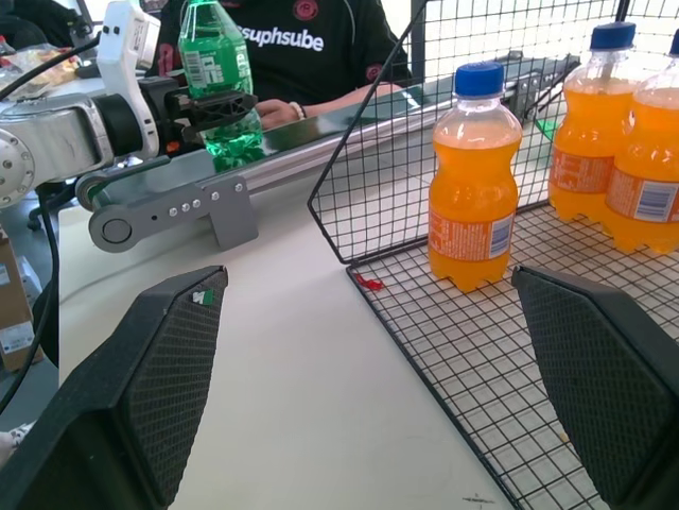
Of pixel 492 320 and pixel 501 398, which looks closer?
pixel 501 398

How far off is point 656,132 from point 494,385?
0.210m

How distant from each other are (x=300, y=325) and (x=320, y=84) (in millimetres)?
685

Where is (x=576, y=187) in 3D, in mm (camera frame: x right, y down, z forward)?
(211, -58, 363)

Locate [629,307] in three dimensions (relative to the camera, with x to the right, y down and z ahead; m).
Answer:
(0.050, 0.009, 0.070)

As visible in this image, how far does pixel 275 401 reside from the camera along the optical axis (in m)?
0.265

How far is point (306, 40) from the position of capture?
2.736 ft

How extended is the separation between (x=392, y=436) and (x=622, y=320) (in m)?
0.193

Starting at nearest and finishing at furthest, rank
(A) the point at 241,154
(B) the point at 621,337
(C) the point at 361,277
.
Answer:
1. (B) the point at 621,337
2. (C) the point at 361,277
3. (A) the point at 241,154

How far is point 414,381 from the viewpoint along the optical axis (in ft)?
0.872

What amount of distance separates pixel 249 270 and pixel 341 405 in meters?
0.174

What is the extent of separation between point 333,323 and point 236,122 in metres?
0.220

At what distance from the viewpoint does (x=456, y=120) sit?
27.0 cm

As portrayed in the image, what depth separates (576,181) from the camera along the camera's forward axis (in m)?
0.360

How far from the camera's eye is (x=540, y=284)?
3.48 inches

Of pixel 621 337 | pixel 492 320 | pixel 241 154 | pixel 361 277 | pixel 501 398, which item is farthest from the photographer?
pixel 241 154

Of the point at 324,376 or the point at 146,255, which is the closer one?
the point at 324,376

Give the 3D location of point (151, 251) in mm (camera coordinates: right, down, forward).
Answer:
(-192, -2, 436)

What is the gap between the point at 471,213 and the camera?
0.938 ft

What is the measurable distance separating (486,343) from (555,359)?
0.691 ft

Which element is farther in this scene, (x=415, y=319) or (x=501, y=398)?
(x=415, y=319)

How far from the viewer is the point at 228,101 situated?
1.264 ft

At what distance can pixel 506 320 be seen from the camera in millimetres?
298
